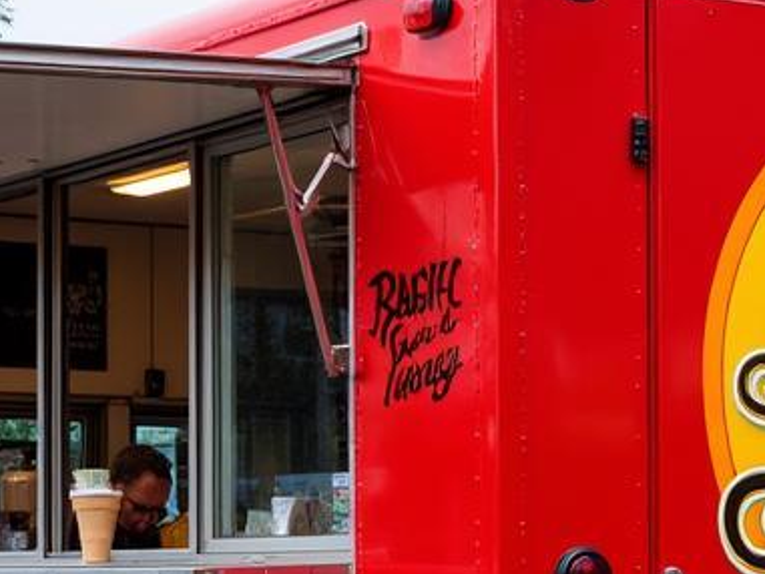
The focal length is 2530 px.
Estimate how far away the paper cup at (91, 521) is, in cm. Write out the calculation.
Edges: (94, 489), (94, 564)
Real span ≈ 20.1 cm
Apparent span = 564 - 489 = 75 px
Depth = focal length × real span / apparent span = 2530 × 20.1 / 75 = 678.0 cm
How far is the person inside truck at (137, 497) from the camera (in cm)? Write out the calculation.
Edges: (139, 444), (139, 550)
Real span ≈ 28.5 cm
Apparent span = 550 - 444 = 106 px
Depth = focal length × real span / apparent span = 2530 × 28.5 / 106 = 680.2 cm
